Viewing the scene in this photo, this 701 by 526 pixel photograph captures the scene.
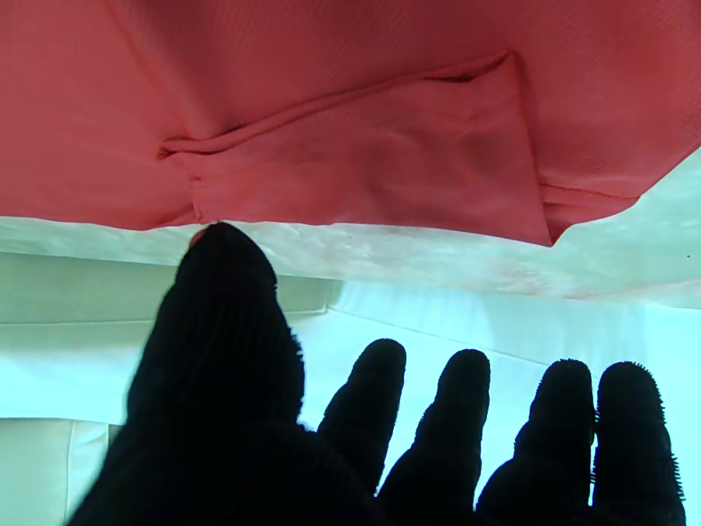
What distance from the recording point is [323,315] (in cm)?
36.0

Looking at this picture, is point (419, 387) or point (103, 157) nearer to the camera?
point (103, 157)

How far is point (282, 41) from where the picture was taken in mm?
132

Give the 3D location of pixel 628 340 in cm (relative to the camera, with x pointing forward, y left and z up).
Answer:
(31.3, -21.9, -6.1)

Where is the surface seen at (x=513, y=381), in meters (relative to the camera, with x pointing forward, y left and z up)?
(0.321, -0.129, -0.093)

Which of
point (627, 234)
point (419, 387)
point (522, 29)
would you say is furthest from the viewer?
point (419, 387)

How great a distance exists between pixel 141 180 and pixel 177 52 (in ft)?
0.35

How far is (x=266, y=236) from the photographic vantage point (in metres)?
0.29

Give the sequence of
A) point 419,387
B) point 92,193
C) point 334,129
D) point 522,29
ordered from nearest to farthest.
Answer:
point 522,29 < point 334,129 < point 92,193 < point 419,387

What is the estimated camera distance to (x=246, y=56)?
0.14 meters

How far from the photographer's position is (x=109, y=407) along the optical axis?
35.9 cm

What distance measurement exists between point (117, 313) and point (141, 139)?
243mm

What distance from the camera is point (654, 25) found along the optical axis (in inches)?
4.13

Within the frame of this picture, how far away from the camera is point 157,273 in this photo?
39.1 centimetres

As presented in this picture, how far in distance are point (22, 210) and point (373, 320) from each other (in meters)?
0.25

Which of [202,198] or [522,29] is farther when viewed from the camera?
[202,198]

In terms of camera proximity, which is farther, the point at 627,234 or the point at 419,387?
the point at 419,387

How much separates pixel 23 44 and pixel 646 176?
0.749ft

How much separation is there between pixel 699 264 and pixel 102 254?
0.45m

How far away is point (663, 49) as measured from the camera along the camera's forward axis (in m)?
0.11

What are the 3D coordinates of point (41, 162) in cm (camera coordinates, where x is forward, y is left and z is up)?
(22.9, 15.5, 5.1)

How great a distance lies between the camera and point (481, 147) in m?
0.15

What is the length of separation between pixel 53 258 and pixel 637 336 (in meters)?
0.52
